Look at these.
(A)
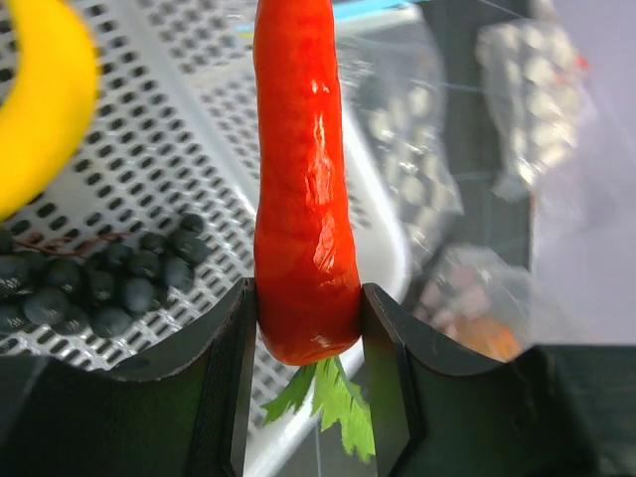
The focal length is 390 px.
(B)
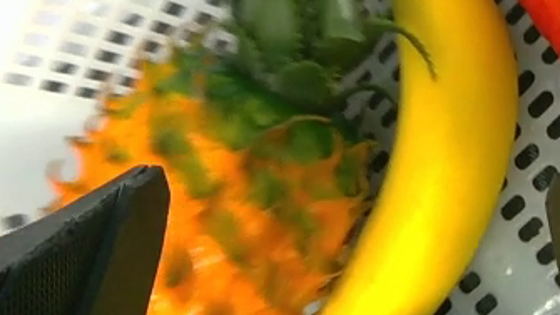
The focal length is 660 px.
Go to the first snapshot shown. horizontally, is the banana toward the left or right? left
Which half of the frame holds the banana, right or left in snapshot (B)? right
